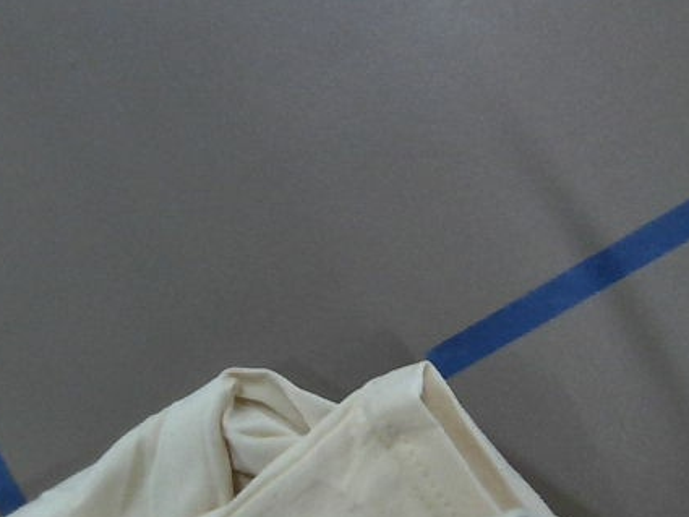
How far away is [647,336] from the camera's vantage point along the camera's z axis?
0.214 metres

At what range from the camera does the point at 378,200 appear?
8.79 inches

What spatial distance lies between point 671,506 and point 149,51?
205 millimetres

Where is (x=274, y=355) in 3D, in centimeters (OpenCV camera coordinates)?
(-2.1, 3.0, 22.9)

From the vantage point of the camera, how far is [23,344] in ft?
0.782

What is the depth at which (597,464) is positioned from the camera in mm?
216

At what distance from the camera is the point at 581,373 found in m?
0.216

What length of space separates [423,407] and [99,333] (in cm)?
10.3

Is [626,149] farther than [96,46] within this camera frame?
No

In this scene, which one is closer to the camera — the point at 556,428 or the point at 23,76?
the point at 556,428

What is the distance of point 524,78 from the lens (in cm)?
21.8

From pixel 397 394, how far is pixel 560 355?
0.158ft

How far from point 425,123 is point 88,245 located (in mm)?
111

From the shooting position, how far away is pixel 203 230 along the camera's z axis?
0.756 feet

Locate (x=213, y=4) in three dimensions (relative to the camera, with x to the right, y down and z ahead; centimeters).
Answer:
(-4.1, -7.9, 23.0)

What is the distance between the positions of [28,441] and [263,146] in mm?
120

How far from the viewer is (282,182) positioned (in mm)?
227

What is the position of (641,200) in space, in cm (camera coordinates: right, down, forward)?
(8.5, -1.7, 21.4)

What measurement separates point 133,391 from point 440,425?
3.76 inches

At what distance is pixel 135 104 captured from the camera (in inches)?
9.18

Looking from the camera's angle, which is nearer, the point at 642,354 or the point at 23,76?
the point at 642,354
